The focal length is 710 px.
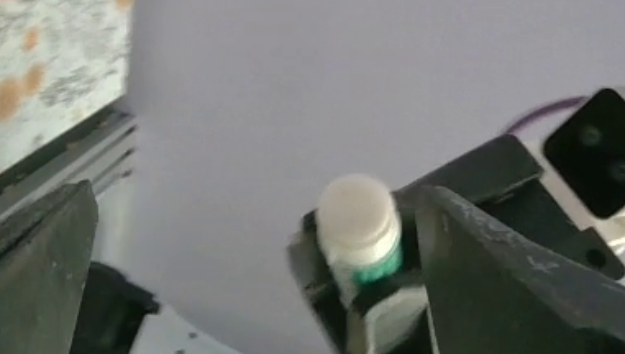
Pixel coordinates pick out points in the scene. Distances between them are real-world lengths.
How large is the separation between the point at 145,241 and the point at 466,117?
1.426 ft

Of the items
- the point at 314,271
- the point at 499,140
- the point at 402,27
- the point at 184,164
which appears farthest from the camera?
the point at 184,164

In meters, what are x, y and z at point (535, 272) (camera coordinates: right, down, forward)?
(0.030, 0.013, 0.098)

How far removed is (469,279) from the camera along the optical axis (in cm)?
11.5

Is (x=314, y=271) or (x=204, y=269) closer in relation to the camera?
(x=314, y=271)

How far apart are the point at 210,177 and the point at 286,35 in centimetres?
20.4

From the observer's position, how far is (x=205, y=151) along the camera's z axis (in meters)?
0.84

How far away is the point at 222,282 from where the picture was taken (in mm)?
914

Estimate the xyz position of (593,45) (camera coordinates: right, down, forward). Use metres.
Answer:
(0.276, -0.132, 0.708)

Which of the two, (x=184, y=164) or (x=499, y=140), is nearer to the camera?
(x=499, y=140)

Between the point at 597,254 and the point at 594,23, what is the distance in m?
0.51

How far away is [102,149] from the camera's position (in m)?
0.77

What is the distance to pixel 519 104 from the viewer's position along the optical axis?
74.6 centimetres

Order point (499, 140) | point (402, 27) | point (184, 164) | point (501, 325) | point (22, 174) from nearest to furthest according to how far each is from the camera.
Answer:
point (501, 325) → point (499, 140) → point (22, 174) → point (402, 27) → point (184, 164)

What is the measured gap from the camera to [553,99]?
737mm

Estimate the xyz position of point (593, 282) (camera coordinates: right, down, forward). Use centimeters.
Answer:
(3.6, 1.3, 9.6)

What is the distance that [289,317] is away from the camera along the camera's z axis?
2.995 ft

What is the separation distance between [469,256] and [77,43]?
60.5 centimetres

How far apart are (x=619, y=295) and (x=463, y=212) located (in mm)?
37

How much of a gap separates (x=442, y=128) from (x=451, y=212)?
0.66 meters

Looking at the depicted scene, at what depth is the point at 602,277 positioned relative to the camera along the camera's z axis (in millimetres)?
101

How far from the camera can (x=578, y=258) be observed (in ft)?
0.84

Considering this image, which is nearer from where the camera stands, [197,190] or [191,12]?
[191,12]
